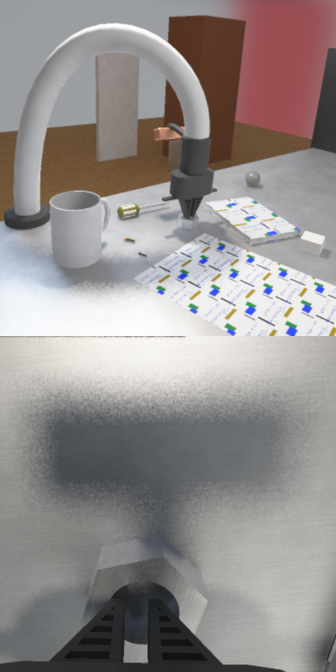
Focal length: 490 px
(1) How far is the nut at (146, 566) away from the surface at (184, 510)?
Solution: approximately 1.1 inches
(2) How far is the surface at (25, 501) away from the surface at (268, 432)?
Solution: approximately 3.4 inches
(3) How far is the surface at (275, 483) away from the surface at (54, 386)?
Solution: approximately 3.2 inches
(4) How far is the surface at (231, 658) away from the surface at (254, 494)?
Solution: approximately 2.7 inches
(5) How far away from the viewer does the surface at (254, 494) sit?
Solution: approximately 6.9 inches
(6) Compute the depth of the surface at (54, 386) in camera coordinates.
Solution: approximately 6.3 inches
